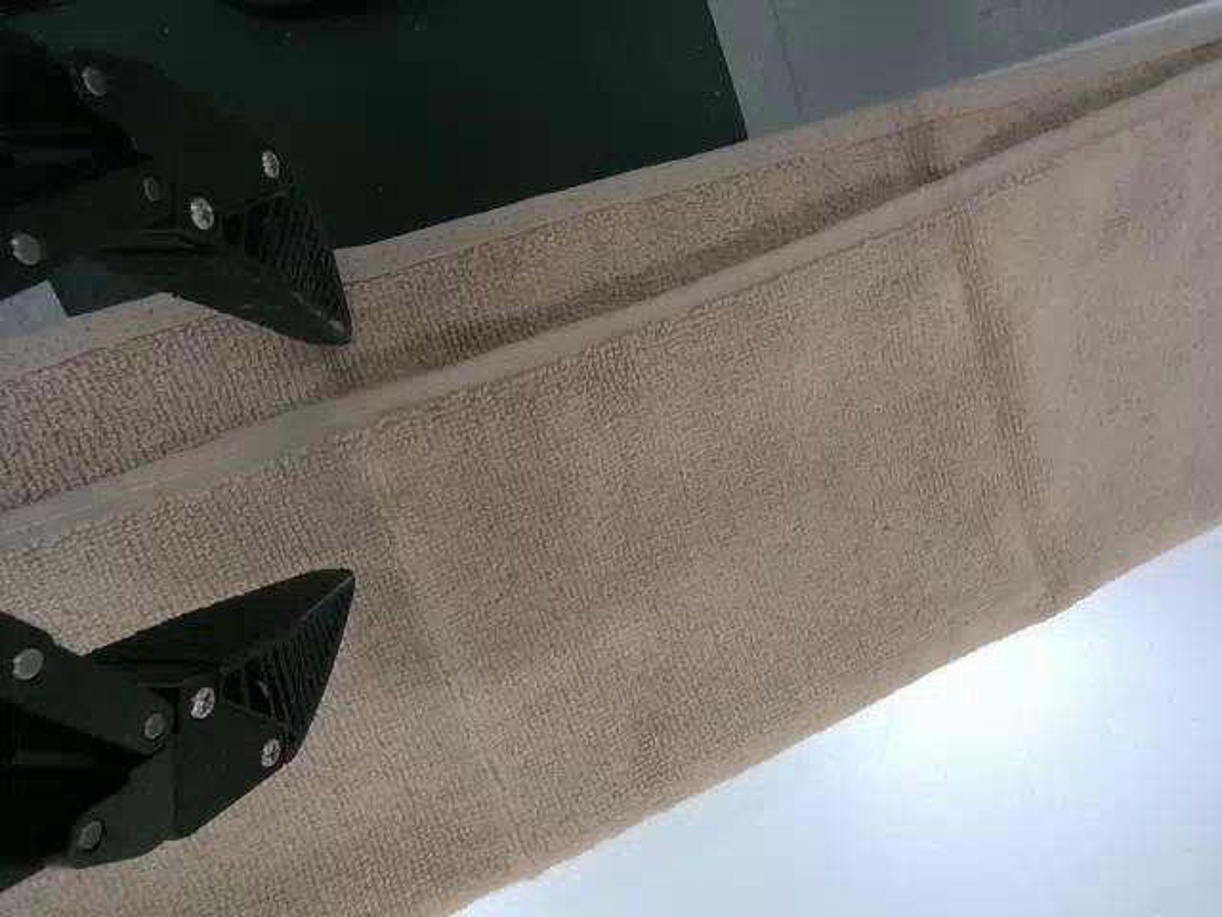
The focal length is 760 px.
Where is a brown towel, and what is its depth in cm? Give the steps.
Location: (684, 453)
Endpoints: (536, 203), (690, 791)
Size in pixels = √((690 - 536)² + (791 - 203)²) = 608 px
True size ≈ 18.3 cm
Depth = focal length · true size / size in pixels = 760 · 18.3 / 608 = 22.9 cm
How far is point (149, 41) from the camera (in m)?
0.566
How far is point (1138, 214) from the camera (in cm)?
25.4
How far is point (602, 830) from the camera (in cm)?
23.0
